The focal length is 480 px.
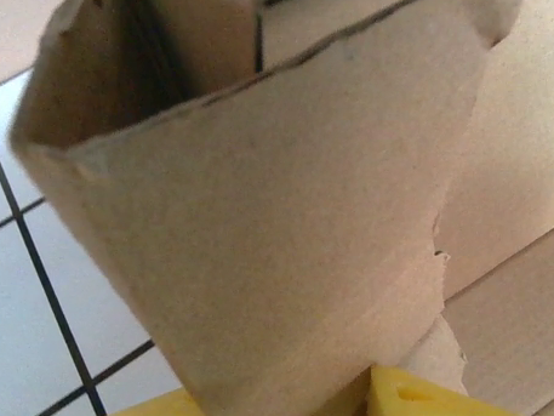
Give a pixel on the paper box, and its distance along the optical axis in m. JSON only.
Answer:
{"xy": [278, 193], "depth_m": 0.051}

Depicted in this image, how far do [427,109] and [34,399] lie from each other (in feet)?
0.659

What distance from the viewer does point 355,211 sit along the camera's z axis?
0.061 meters

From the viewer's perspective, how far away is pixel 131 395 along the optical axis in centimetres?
18.9

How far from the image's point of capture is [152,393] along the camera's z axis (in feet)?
0.618

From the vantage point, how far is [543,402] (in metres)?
0.161

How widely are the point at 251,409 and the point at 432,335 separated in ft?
0.151

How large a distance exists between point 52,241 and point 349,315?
0.657 ft

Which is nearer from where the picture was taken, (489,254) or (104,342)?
(489,254)

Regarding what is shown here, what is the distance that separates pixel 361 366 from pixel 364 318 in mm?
12

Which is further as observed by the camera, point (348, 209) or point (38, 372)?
point (38, 372)

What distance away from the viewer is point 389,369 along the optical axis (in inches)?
3.45

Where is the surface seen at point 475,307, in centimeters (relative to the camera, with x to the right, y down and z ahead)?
(7.7, 3.9, 18.1)

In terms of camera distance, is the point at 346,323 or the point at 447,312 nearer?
the point at 346,323

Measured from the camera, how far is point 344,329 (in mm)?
72

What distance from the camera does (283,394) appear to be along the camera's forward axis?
69 mm

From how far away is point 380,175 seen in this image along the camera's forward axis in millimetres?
61

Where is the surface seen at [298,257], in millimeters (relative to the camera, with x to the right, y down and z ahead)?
(3, 6, 58)
